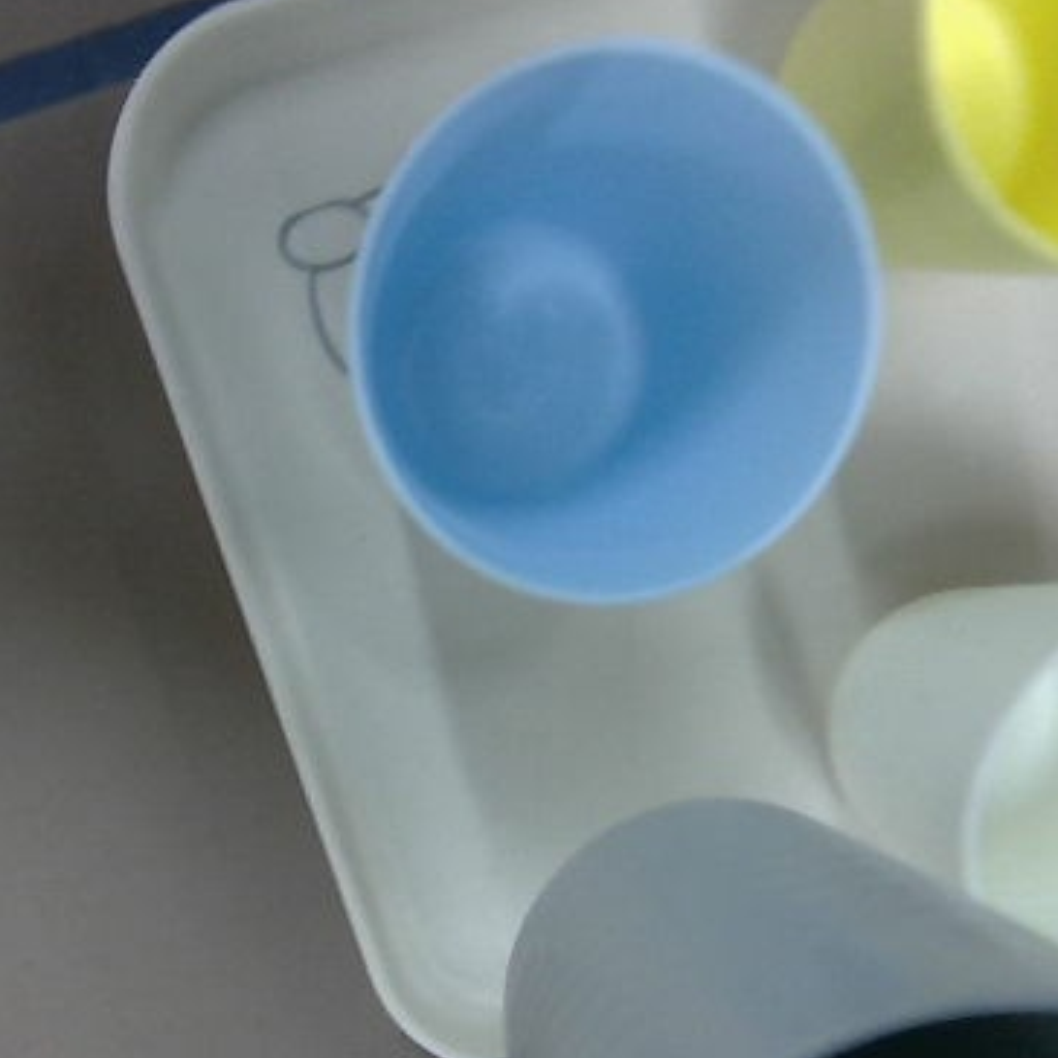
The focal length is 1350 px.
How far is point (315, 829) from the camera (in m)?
0.279
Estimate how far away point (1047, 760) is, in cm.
27.7
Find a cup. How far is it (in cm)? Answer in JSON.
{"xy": [617, 306], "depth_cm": 26.1}
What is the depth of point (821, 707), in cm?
28.6
